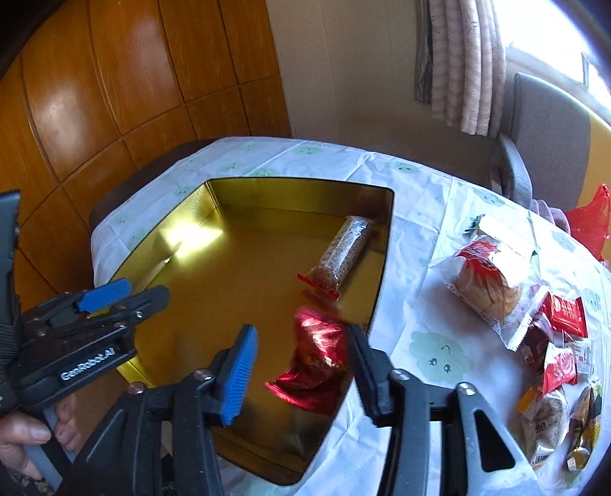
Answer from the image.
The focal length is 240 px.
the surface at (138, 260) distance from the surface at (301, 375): 10 in
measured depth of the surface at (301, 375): 6 in
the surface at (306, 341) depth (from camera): 6 in
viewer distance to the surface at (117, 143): 30 in
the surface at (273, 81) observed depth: 50 in
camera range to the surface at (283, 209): 13 in
